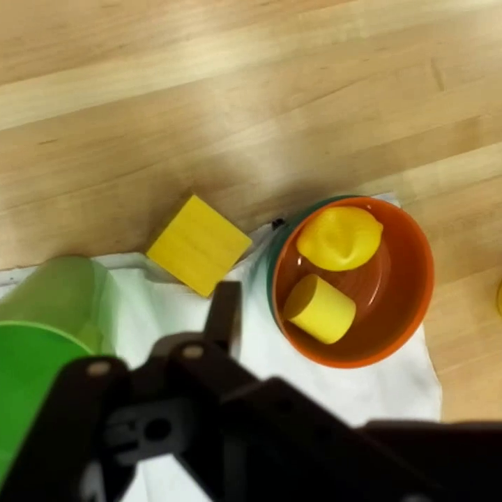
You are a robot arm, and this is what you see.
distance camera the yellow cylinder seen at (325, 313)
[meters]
0.360m
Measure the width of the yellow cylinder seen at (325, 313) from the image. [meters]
0.050m
